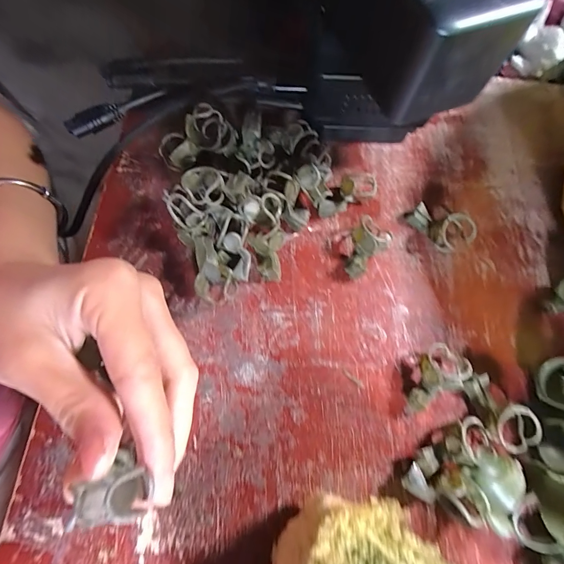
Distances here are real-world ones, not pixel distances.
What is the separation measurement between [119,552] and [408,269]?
0.207m

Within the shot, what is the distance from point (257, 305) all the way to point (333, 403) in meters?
0.067

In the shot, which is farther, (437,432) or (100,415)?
(437,432)

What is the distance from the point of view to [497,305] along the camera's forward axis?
0.621ft

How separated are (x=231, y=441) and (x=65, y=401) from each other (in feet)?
0.269

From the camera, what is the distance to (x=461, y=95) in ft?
0.508

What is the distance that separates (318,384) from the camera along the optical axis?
0.566 ft

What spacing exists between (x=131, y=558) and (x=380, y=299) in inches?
6.96

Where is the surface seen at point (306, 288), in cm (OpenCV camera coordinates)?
(1.4, 0.4, 18.8)

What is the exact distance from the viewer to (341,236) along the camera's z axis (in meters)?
0.199

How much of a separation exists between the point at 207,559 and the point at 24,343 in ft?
0.410

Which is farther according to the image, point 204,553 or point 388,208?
point 388,208

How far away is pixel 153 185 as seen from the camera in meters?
0.205

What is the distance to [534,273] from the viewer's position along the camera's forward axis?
0.644 ft

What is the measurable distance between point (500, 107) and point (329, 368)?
0.732 ft

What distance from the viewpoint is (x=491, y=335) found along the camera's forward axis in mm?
184

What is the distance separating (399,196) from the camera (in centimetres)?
21.0

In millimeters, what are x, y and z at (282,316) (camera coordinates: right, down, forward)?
(0, 20, 183)

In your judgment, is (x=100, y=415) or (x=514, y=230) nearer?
(x=100, y=415)

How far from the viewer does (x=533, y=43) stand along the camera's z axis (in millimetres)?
248

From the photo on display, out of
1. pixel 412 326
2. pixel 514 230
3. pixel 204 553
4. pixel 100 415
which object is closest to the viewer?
pixel 100 415

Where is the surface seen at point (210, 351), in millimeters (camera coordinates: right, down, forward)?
(-39, 38, 176)

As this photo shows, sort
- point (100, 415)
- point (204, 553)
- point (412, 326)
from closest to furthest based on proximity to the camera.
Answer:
1. point (100, 415)
2. point (204, 553)
3. point (412, 326)
